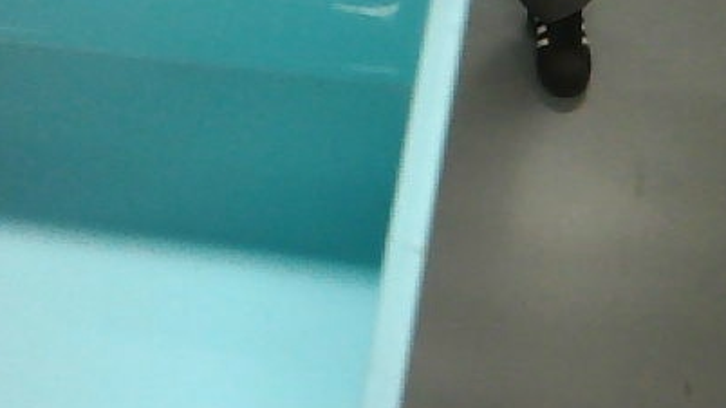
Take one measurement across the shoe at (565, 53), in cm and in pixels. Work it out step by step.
Actual size ≈ 8.3 cm
Edges: (537, 58), (590, 49)
Apparent size = sqrt((590 - 537)^2 + (58 - 49)^2) = 54 px
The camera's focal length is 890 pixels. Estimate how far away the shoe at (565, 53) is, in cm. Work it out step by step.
Distance from the camera = focal length * actual size / apparent size = 890 * 8.3 / 54 = 136.8 cm
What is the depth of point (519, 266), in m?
1.35
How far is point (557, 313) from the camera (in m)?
1.28
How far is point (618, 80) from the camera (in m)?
1.47
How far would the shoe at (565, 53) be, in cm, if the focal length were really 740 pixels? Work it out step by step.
Distance from the camera = focal length * actual size / apparent size = 740 * 8.3 / 54 = 113.7 cm
